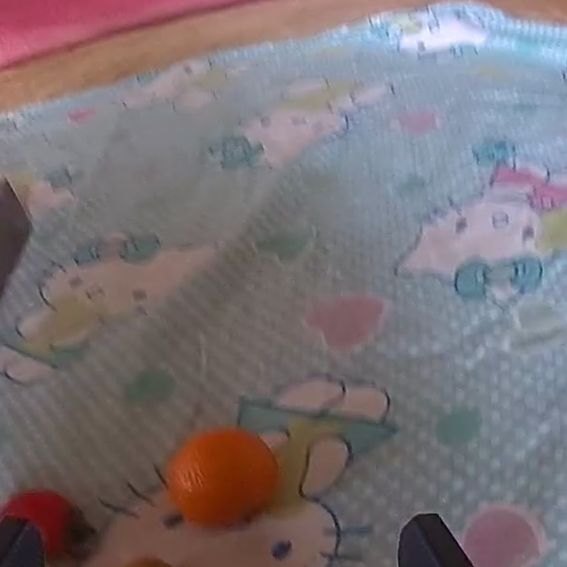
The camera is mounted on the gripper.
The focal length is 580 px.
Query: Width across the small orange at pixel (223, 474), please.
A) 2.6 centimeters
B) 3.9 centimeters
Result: B
